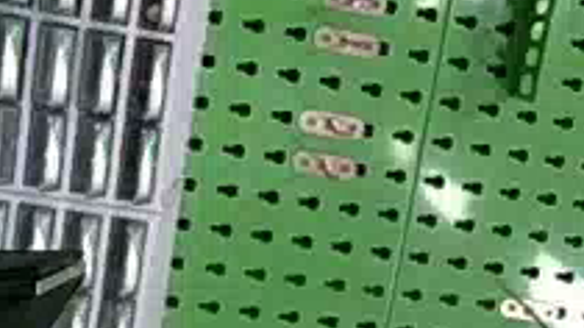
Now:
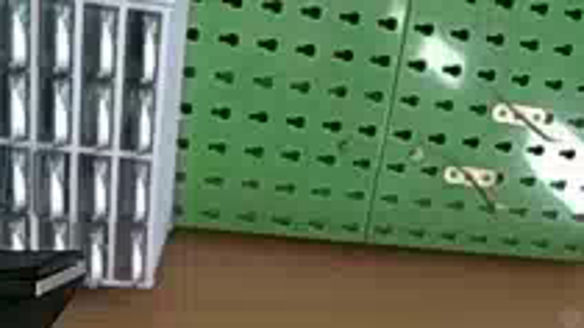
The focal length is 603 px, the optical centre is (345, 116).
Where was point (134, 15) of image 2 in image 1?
[118, 224]
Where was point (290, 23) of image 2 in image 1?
[286, 214]
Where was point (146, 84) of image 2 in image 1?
[124, 298]
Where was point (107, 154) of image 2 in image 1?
out of view
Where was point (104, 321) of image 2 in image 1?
out of view
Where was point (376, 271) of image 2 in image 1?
out of view
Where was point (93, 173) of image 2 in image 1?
out of view
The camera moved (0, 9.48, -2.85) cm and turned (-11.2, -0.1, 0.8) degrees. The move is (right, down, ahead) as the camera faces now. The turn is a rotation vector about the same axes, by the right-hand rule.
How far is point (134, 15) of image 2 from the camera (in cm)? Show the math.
Match in image 1: (118, 224)
Lens distortion: small
Without the rotation = (118, 224) rotated by (11.2, 0.1, -0.8) degrees = (124, 108)
Shift in y = 108 - 15 = 93 px
Pixels from centre = 108 - 116 = -8 px
Depth = (focal length * move down - pixels from centre * move ahead) / shift = (603 * 9.48 - (-8) * (-2.85)) / 93 = (5716.44 - 22.8) / 93 = 5693.64 / 93 = 61.2 cm
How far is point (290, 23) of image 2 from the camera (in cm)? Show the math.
Match in image 1: (286, 214)
Lens distortion: small
Without the rotation = (286, 214) rotated by (11.2, 0.1, -0.8) degrees = (288, 96)
Shift in y = 96 - 23 = 73 px
Pixels from centre = 96 - 116 = -20 px
Depth = (focal length * move down - pixels from centre * move ahead) / shift = (603 * 9.48 - (-20) * (-2.85)) / 73 = (5716.44 - 57) / 73 = 5659.44 / 73 = 77.5 cm
